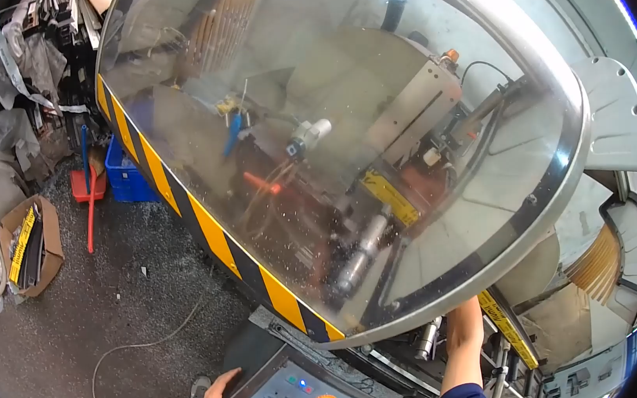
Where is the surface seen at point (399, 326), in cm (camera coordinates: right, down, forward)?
(9.8, 15.1, 24.7)

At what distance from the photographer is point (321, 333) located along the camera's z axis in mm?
325

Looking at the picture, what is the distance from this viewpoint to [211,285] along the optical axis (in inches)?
51.80

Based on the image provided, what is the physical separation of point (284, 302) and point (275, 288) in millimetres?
27

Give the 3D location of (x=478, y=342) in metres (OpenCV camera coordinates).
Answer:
(0.290, 0.254, 0.301)

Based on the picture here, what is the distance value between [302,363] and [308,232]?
334 millimetres

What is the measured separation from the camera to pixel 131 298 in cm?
99.5

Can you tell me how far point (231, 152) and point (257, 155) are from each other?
0.403 feet

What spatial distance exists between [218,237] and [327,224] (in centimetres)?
33.9

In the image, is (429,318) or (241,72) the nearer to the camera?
(429,318)

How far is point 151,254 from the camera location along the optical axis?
1206 millimetres

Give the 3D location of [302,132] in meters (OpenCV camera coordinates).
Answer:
(-0.031, -0.135, 0.476)

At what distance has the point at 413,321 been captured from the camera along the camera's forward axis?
23.5 centimetres

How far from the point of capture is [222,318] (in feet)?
4.08

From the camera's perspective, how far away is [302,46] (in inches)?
27.47

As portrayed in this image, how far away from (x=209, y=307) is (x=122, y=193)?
37.50 inches

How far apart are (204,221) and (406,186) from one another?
1.861 ft

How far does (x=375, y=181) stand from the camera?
0.70m

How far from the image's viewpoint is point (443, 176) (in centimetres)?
62.7
